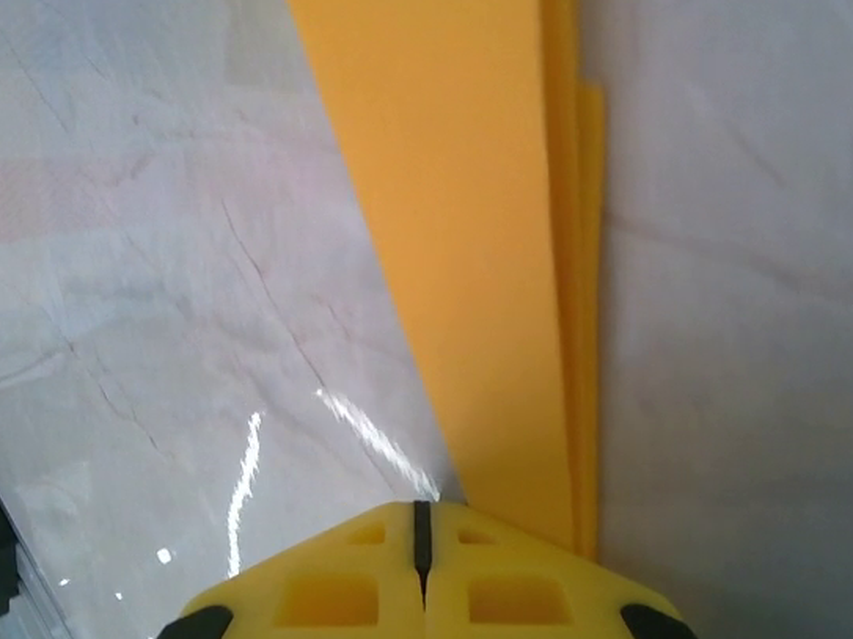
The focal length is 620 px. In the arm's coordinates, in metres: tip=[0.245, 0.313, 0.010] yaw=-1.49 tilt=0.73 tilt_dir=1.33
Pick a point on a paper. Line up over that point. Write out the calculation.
Paper: pixel (470, 211)
Going straight down, the gripper lands at: (436, 531)
Gap right in the picture ≈ 0.011 m
Gap up in the picture ≈ 0.050 m
Picture right, in the arm's axes = (cos(yaw), sin(yaw)) = (cos(-1.49), sin(-1.49)) = (0.081, -0.997)
Picture up, in the arm's axes = (-sin(yaw), cos(yaw)) = (0.997, 0.081)
Move = gap right * picture right + gap up * picture up = 0.011 * (0.081, -0.997) + 0.050 * (0.997, 0.081) = (0.051, -0.007) m
New position = tip + move = (0.245, 0.313) + (0.051, -0.007) = (0.296, 0.306) m
Length of the move = sqrt(0.051^2 + (-0.007)^2) = 0.051 m
Lined up already (within 0.02 m)? 0.051 >= 0.02, so no
